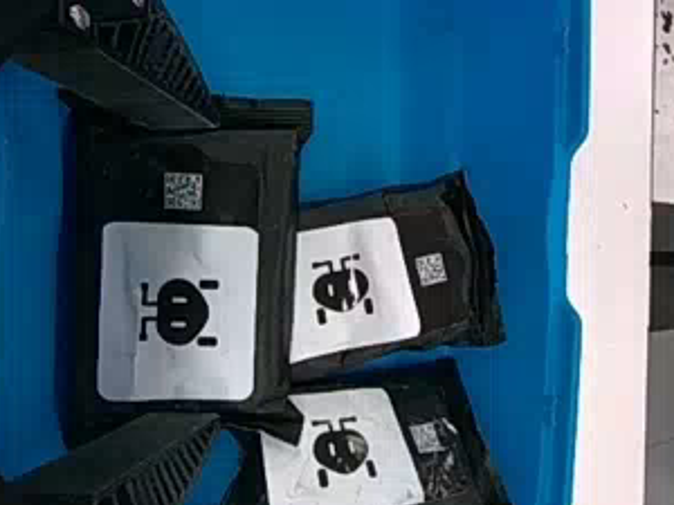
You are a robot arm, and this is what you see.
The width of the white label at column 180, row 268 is 5.5 cm.
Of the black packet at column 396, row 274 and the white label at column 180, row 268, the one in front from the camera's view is the white label.
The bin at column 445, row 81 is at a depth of 27.7 cm.
